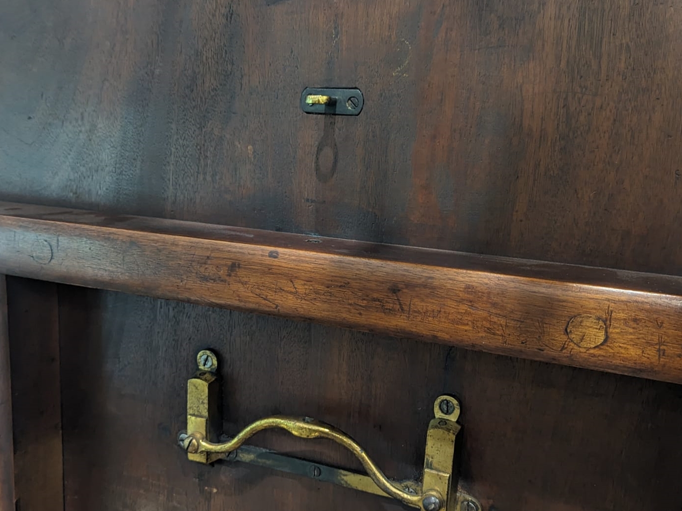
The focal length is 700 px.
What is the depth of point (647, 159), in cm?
31.6
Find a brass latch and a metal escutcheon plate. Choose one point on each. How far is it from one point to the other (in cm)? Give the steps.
Brass latch: pixel (410, 491), depth ≈ 36.3 cm
Metal escutcheon plate: pixel (331, 100), depth ≈ 35.9 cm
Difference in the image plane ≈ 20.7 cm
Depth difference = 36.3 - 35.9 = 0.4 cm
Total distance = √(difference in the image plane² + depth difference²) = √(20.7² + 0.4²) = 20.7 cm
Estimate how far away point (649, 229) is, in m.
0.320
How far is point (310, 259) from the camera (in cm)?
33.2
